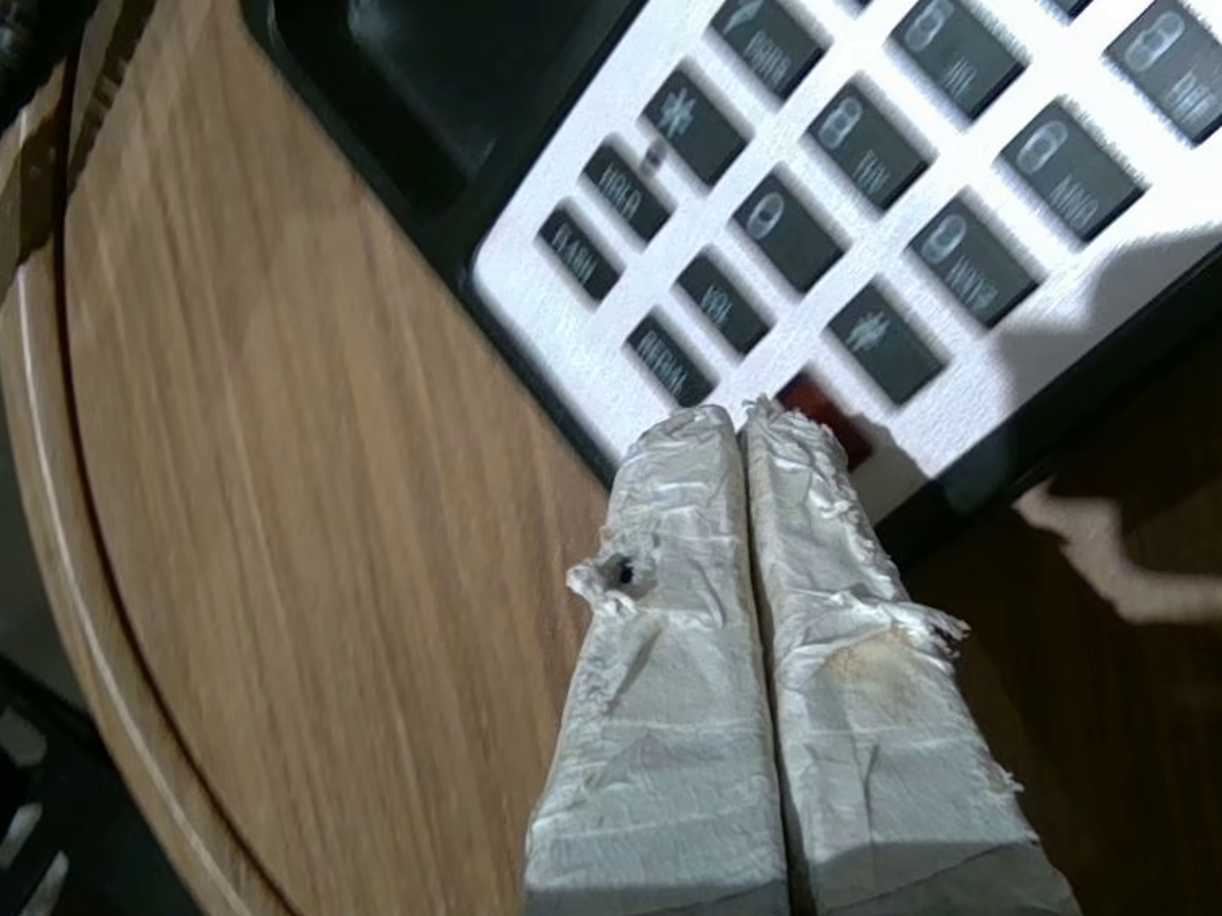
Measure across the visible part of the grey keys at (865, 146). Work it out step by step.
True size ≈ 1.4 cm
Edge pixels: (828, 107), (904, 188)
Apparent size = √((904 − 828)² + (188 − 107)²) = 111 px
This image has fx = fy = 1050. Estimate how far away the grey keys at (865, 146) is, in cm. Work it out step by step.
Depth = focal length × true size ÷ apparent size = 1050 × 1.4 ÷ 111 = 13.2 cm
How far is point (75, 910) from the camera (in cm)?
44.9
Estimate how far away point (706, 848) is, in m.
0.072
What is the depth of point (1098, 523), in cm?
15.6
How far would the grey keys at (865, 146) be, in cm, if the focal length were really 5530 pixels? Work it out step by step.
Depth = focal length × true size ÷ apparent size = 5530 × 1.4 ÷ 111 = 69.7 cm
